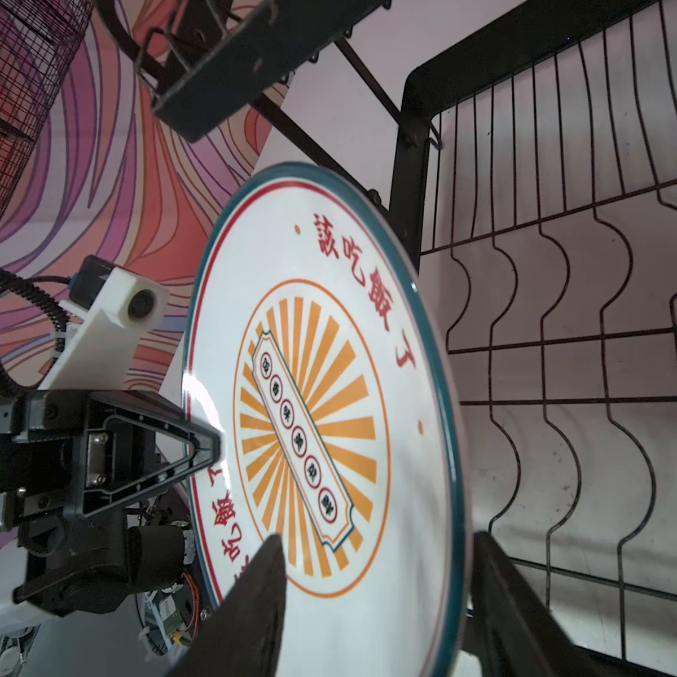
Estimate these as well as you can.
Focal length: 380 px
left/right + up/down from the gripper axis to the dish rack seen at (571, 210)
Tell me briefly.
You'd move 144 millimetres to the right and 43 millimetres up.
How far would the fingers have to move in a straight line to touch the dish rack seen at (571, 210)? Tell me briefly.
260 millimetres.
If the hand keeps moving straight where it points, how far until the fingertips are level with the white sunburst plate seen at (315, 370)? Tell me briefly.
71 millimetres or so.
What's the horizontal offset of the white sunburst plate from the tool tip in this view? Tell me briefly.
It comes to 21 millimetres to the left.
